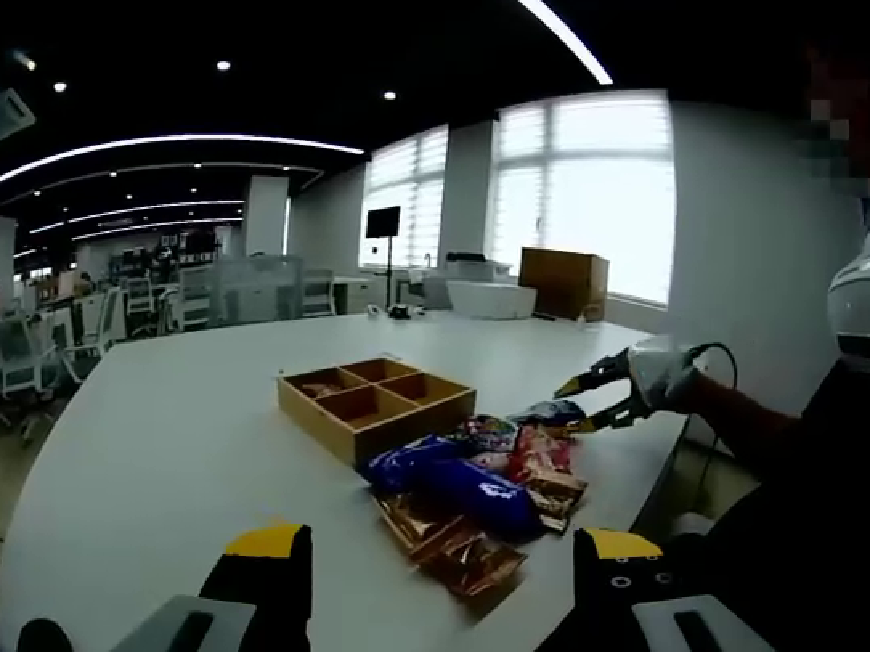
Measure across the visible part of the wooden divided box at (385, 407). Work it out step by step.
Physical size ≈ 23.6 cm
Edge pixels: (299, 424), (474, 391)
Size in the image = √((474 - 299)² + (424 - 391)²) = 178 px
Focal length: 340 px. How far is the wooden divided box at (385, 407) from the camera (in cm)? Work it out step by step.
Distance = focal length · physical size / size in the image = 340 · 23.6 / 178 = 45.1 cm
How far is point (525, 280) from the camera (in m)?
1.939
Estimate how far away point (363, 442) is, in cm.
33.3
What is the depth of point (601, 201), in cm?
213.2
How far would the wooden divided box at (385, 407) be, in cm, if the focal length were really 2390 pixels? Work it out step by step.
Distance = focal length · physical size / size in the image = 2390 · 23.6 / 178 = 316.9 cm
